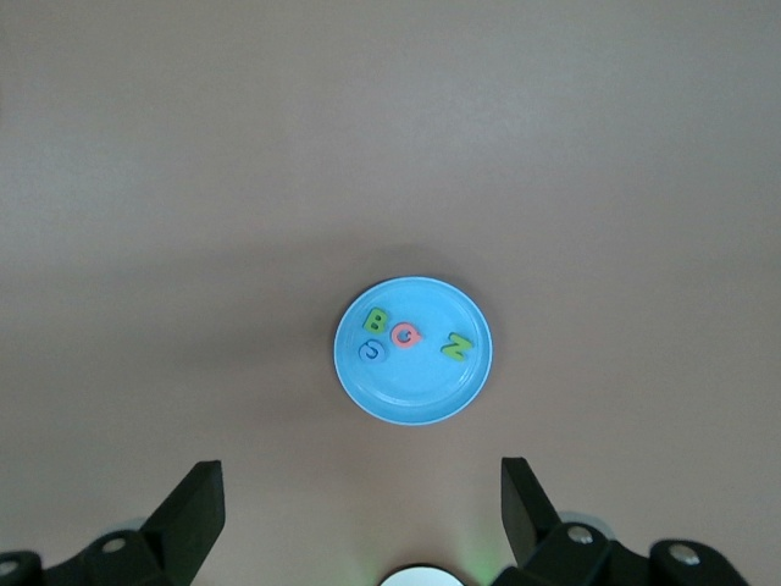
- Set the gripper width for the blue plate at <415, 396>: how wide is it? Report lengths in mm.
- about 198 millimetres
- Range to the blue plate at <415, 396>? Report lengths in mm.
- about 623 millimetres
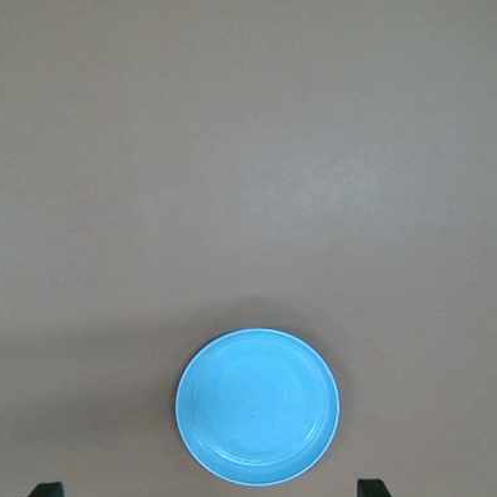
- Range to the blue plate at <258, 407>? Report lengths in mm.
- about 618 millimetres
